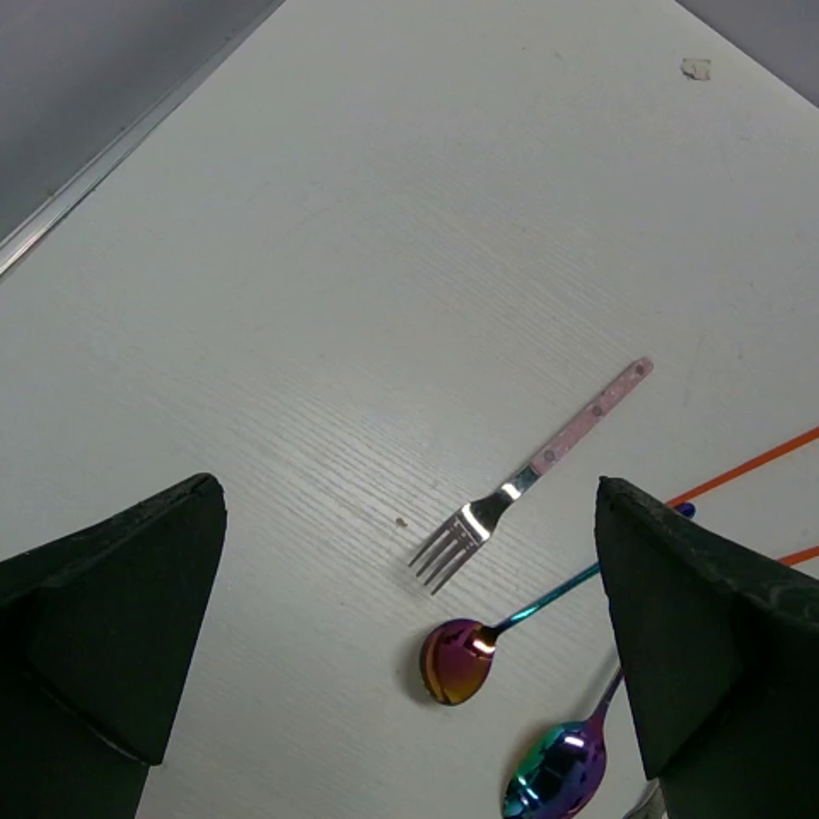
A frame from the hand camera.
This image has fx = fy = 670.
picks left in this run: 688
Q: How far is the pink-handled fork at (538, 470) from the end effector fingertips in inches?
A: Something like 11 inches.
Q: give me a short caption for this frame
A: Cutlery on a white tabletop, seen between two dark gripper fingers.
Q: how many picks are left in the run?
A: There are 688 picks left in this run.
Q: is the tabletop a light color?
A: Yes, it's white.
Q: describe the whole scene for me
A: A camera looks down at a white, faintly wood-grained surface with dark gripper fingers coming in from the left and right. Some cutlery lies in the middle and lower right, including shiny iridescent pieces. Thin orange strips run in from the right edge, and grey areas show at the top corners.
